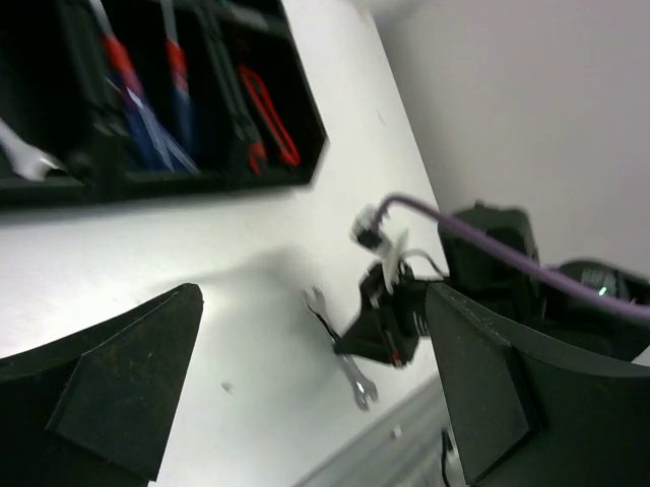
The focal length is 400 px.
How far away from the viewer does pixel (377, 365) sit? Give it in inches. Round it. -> Roughly 21 inches.
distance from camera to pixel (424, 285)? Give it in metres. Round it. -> Roughly 0.38 metres.
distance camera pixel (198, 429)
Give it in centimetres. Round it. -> Roughly 34 centimetres.
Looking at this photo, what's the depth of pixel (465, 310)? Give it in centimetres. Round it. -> Roughly 11 centimetres.
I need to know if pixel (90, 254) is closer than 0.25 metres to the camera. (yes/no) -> No.
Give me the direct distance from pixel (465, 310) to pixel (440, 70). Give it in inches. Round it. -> Roughly 32 inches.
